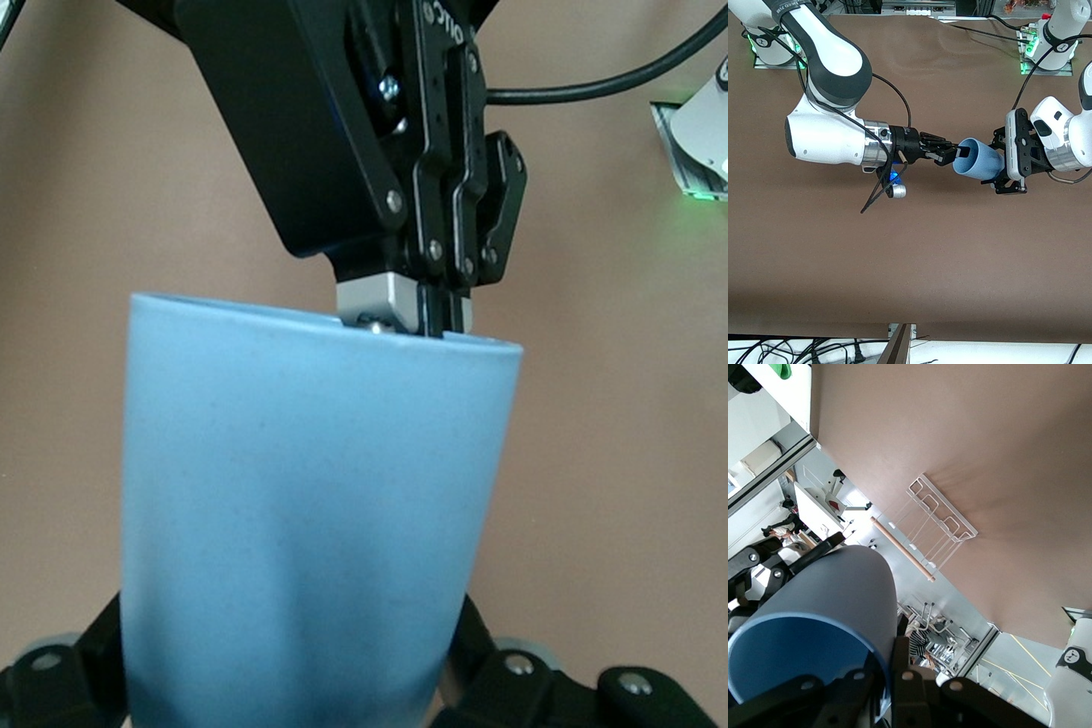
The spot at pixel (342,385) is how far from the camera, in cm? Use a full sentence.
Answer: The range from the camera to the spot at pixel (342,385) is 8.6 cm.
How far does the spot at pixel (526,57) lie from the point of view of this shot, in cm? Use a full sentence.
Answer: In this image, the depth of the spot at pixel (526,57) is roughly 89.6 cm.
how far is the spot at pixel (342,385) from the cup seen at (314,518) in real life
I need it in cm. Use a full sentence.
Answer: distance from the cup seen at (314,518) to the spot at pixel (342,385) is roughly 2.2 cm
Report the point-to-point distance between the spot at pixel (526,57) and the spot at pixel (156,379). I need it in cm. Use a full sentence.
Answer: The Euclidean distance from the spot at pixel (526,57) to the spot at pixel (156,379) measures 97.1 cm.
